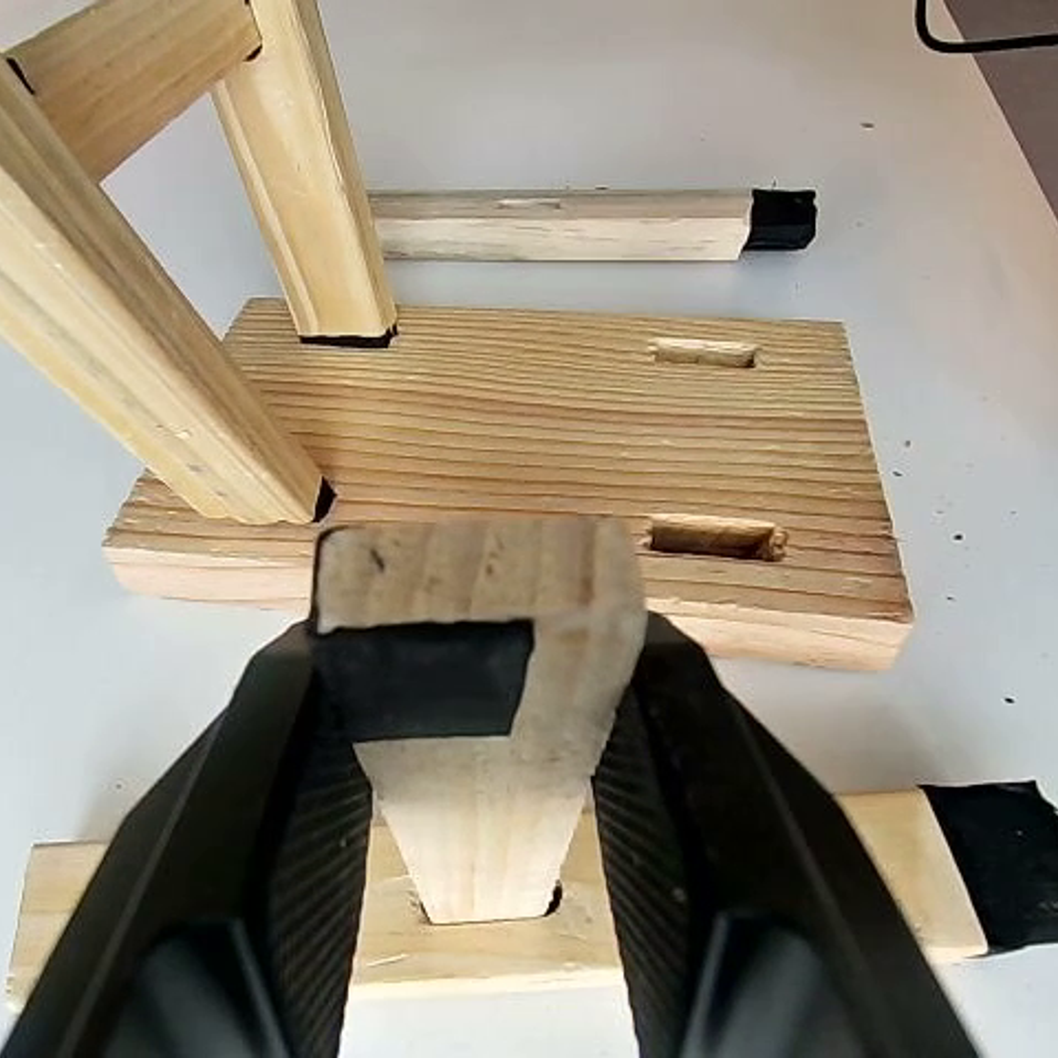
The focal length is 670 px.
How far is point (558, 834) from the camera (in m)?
0.098
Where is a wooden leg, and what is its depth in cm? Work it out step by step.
Pixel: (276, 104)
Edges: (248, 188), (356, 159)
Size in the image = sqrt((356 - 248)^2 + (188 - 159)^2) = 112 px
Physical size ≈ 3.7 cm
Distance = focal length * physical size / size in the image = 670 * 3.7 / 112 = 22.1 cm
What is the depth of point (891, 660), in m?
0.188
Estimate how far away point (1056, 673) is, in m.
0.186
